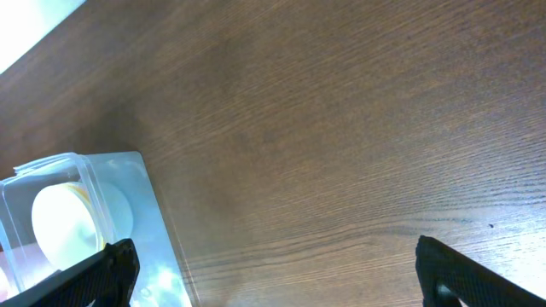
forward gripper travel left to the container near (103, 179): 0.20 m
the container near (103, 179) lateral offset from jaws: left 0.19 m
